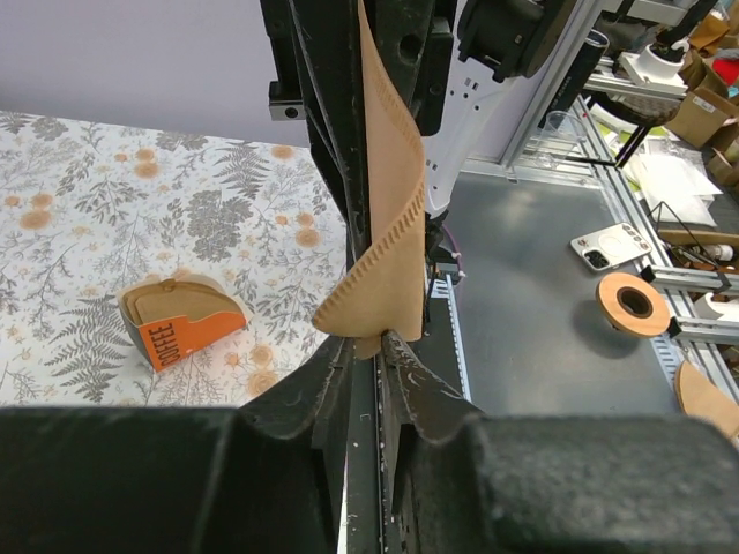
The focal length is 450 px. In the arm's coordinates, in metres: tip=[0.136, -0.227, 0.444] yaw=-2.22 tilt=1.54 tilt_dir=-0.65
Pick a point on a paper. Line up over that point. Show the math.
Paper: at (378, 299)
Going straight down, the gripper lands at: (365, 339)
Error right in the picture ≈ 0.002 m
Error up in the picture ≈ 0.006 m
Picture right, in the arm's axes = (cos(yaw), sin(yaw)) = (cos(-2.22), sin(-2.22)) = (-0.605, -0.797)
Picture up, in the arm's axes = (-sin(yaw), cos(yaw)) = (0.797, -0.605)
Move = error right × picture right + error up × picture up = 0.002 × (-0.605, -0.797) + 0.006 × (0.797, -0.605) = (0.004, -0.005) m
Target = tip + move = (0.136, -0.227) + (0.004, -0.005) = (0.140, -0.232) m
Distance to move = √(0.004² + (-0.005)²) = 0.006 m
Lined up already (within 0.02 m)? 0.006 < 0.02, so yes
